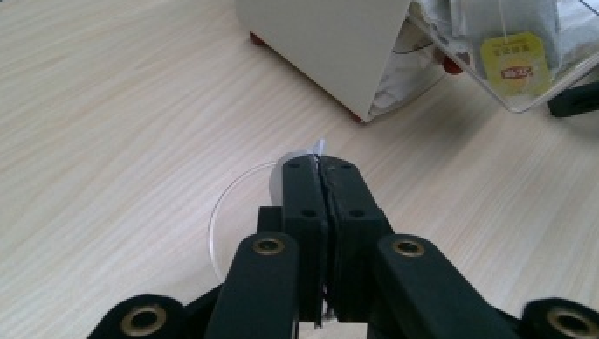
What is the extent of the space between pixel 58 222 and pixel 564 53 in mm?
302

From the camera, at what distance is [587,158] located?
30.9cm

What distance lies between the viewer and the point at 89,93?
300 mm

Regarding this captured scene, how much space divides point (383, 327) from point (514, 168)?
10.49 inches

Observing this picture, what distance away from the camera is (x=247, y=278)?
0.07 m

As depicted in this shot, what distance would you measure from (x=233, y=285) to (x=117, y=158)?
240 millimetres

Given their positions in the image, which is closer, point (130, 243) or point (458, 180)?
point (130, 243)

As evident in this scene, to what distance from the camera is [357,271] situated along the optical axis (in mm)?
84

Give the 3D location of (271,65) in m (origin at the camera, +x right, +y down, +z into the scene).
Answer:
(-0.025, -0.093, 0.337)

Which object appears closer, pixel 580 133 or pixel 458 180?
pixel 458 180

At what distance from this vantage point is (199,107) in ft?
0.99

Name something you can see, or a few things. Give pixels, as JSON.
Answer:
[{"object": "tea bag", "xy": [320, 145]}]

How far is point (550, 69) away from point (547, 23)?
2.1 cm

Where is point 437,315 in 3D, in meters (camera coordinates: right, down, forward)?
(0.021, 0.022, 0.057)

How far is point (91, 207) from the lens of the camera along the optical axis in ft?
0.80

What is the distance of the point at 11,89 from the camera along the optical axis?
0.29 m

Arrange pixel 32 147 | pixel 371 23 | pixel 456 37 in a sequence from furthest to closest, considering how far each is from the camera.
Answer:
pixel 32 147
pixel 371 23
pixel 456 37

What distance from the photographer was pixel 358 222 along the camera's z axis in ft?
0.27
